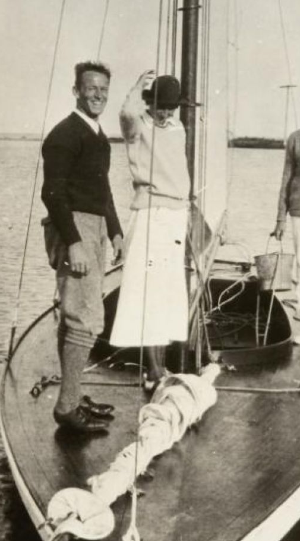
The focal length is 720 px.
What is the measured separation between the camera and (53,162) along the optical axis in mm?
3520

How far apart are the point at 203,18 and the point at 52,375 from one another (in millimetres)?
2881

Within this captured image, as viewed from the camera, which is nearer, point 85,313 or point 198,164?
point 85,313

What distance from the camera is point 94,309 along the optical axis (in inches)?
146

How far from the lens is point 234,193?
28.5 m

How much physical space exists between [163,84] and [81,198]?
0.76m

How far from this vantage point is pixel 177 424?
3656 millimetres

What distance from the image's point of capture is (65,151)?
353 cm

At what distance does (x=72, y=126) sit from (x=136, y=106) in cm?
46

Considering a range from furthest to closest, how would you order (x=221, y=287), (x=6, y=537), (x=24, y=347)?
(x=221, y=287), (x=24, y=347), (x=6, y=537)

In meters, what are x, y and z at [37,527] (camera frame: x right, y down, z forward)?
(-0.47, 1.07, 3.11)

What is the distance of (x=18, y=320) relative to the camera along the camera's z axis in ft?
31.2

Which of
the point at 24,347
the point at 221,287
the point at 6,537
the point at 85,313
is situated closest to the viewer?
the point at 85,313

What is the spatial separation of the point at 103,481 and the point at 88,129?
1692 mm

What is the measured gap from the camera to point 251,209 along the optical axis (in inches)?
905

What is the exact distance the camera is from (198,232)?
4825 millimetres

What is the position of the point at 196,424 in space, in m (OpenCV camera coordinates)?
(0.26, 0.85, 4.03)

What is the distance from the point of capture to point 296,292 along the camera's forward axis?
5.60m

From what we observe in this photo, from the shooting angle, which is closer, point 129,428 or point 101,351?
point 129,428

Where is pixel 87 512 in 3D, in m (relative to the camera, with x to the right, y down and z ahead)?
(-0.24, 0.94, 2.88)

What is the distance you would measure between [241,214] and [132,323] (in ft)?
59.0

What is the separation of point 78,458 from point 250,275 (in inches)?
157
